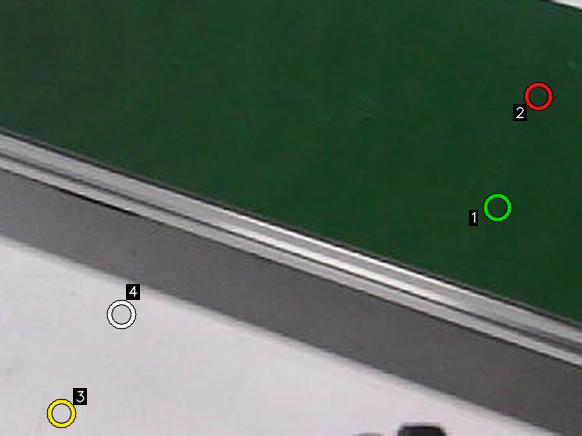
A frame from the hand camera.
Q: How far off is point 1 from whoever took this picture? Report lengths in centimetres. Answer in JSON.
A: {"answer_cm": 32.0}
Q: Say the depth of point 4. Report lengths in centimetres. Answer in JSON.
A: {"answer_cm": 38.4}
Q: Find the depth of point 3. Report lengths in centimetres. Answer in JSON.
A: {"answer_cm": 36.0}
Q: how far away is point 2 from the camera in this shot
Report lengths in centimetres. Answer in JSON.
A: {"answer_cm": 35.2}
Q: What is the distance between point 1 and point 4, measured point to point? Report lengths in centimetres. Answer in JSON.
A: {"answer_cm": 15.6}
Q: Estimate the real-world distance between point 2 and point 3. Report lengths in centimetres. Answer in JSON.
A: {"answer_cm": 21.1}
